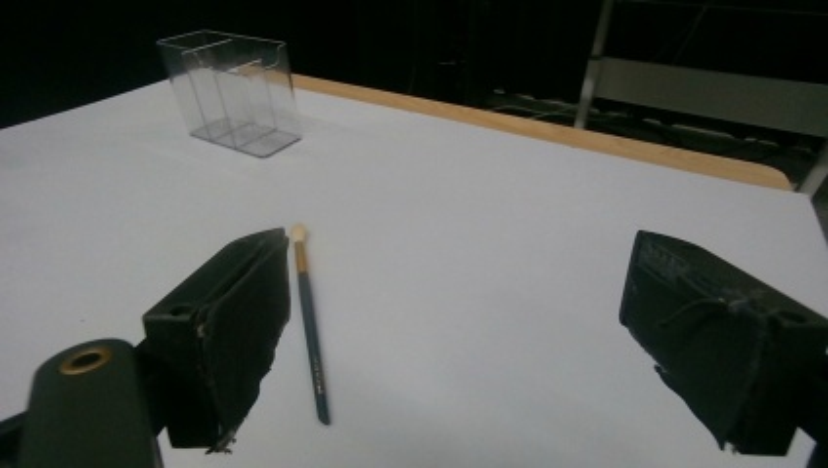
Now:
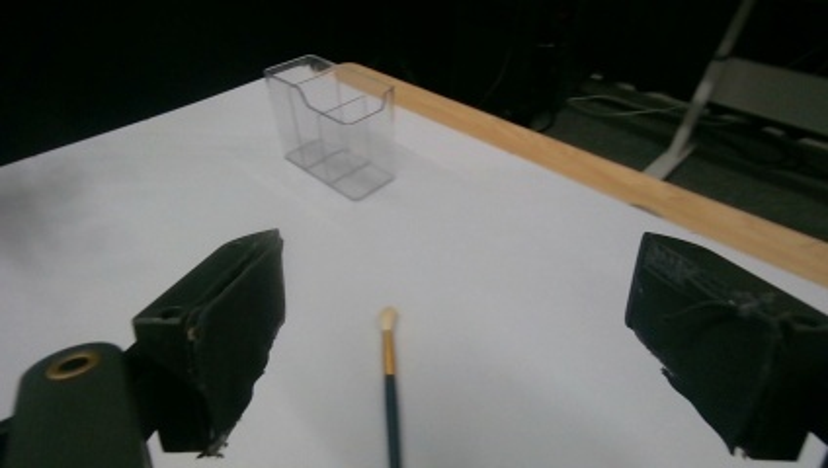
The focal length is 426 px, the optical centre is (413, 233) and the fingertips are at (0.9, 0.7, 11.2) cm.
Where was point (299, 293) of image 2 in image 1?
[221, 239]
